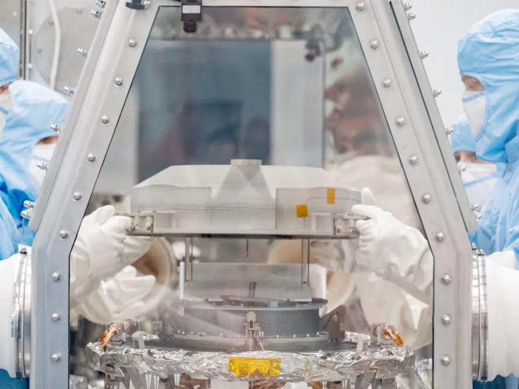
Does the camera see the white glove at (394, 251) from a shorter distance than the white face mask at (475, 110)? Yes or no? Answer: Yes.
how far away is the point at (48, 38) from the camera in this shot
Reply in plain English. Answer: In this image, the depth of the point at (48, 38) is roughly 4.27 meters.
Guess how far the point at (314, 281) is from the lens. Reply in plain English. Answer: The z-distance from the camera to the point at (314, 281) is 2.81 meters.
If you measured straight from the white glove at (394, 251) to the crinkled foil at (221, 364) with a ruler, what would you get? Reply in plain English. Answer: The vector from the white glove at (394, 251) to the crinkled foil at (221, 364) has a length of 0.49 meters.
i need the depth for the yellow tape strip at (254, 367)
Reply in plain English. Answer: From where the picture was taken, the yellow tape strip at (254, 367) is about 2.29 meters away.
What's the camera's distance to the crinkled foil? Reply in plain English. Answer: The distance from the camera to the crinkled foil is 2.30 meters.
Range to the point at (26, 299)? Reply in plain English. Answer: The point at (26, 299) has a depth from the camera of 2.30 meters.
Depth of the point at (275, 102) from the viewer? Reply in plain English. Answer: Measured from the camera, the point at (275, 102) is 2.49 meters away.
